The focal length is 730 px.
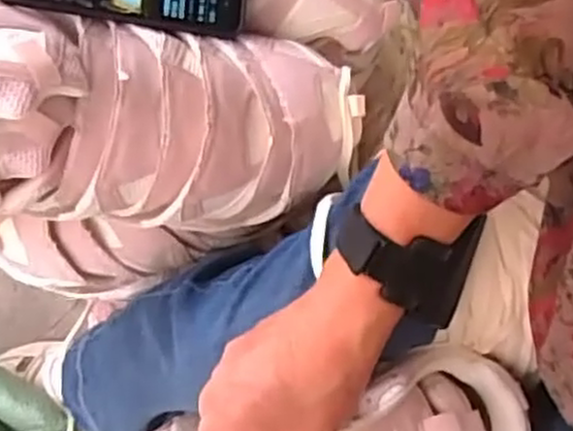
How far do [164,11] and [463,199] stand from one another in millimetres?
289

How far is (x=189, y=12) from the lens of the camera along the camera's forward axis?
1.718 feet

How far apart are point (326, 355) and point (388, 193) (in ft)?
0.279

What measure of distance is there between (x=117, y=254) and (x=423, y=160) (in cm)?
40.0

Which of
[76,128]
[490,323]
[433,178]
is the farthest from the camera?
[76,128]

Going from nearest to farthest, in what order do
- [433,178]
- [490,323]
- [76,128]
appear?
[433,178], [490,323], [76,128]

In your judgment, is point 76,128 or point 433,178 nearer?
point 433,178

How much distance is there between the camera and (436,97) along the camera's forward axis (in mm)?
315

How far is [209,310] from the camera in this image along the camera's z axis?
1.534 feet

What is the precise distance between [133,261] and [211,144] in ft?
0.736

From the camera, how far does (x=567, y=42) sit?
28.9cm

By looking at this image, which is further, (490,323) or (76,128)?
(76,128)

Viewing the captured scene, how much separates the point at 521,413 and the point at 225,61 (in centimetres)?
30.0

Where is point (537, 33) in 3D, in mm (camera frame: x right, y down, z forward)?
(104, -75, 290)

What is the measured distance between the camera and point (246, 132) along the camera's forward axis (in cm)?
51.4

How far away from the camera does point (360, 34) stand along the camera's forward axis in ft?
1.911

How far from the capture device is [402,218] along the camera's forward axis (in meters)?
0.337

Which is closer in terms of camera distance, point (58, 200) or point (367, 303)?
point (367, 303)

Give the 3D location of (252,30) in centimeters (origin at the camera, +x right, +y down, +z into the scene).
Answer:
(-2.6, -14.6, 57.3)

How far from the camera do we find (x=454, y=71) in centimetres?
31.2

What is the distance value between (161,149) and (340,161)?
0.138m

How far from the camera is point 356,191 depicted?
18.18 inches

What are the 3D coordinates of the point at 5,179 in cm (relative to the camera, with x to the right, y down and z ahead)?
(-17.8, -2.4, 48.8)
